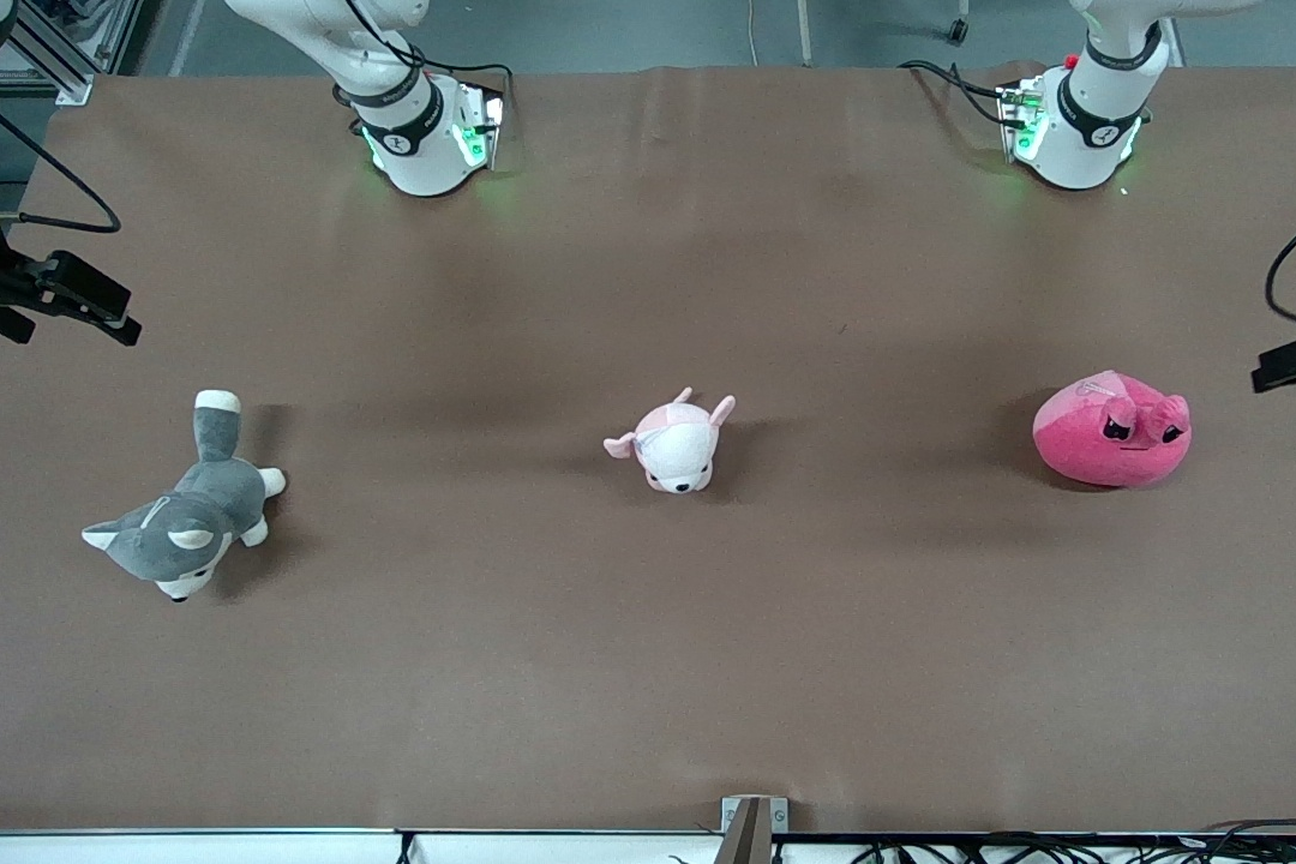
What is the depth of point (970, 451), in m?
1.120
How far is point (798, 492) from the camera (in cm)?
110.6
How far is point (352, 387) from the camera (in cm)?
117.6
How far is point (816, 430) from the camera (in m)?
1.141
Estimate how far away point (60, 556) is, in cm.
108.6
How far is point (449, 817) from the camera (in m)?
0.967
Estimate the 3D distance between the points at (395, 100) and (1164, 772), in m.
1.354
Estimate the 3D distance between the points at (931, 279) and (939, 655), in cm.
56.3
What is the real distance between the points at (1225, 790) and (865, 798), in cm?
43.9
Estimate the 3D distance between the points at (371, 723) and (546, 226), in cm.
76.3
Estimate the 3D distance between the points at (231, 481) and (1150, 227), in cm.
138.9
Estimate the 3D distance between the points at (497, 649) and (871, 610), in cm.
49.6
